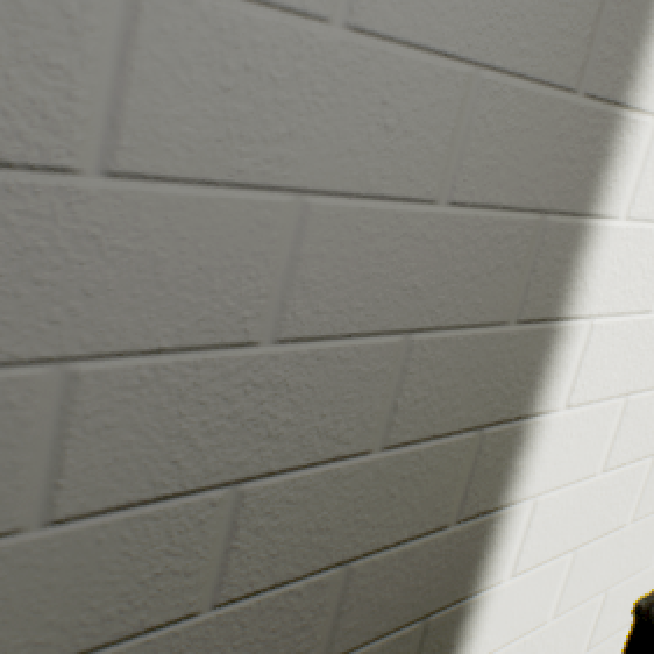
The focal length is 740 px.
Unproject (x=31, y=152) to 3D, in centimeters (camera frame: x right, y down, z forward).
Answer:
(-22, -14, 60)

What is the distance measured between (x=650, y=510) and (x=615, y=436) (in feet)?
1.18

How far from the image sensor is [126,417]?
29.8 inches

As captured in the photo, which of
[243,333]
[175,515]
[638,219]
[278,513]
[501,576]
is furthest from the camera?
[501,576]

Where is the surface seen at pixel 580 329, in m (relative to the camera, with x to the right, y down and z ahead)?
(0.41, 0.00, 1.16)

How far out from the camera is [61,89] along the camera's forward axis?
0.59 m

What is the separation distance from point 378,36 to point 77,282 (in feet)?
1.18

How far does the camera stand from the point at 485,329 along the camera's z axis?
1.01 metres

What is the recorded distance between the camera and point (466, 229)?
2.98 feet

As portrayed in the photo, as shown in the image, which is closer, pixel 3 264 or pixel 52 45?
pixel 52 45

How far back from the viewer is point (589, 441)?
132 cm

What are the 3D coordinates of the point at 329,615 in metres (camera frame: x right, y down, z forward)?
(0.02, 0.38, 1.08)

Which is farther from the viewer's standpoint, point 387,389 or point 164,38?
point 387,389

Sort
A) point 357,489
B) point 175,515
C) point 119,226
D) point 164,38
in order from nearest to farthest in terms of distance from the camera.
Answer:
point 164,38
point 119,226
point 175,515
point 357,489

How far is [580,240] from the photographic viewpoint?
1.06 metres

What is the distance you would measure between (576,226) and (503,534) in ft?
1.79

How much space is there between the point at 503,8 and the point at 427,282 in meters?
0.34

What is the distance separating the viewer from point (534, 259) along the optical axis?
1.01 metres

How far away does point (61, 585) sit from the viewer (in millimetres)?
803

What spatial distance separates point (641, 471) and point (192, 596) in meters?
0.99

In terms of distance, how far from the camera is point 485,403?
3.56 ft

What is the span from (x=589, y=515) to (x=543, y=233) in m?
0.70

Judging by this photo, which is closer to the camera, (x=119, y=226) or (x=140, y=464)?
(x=119, y=226)
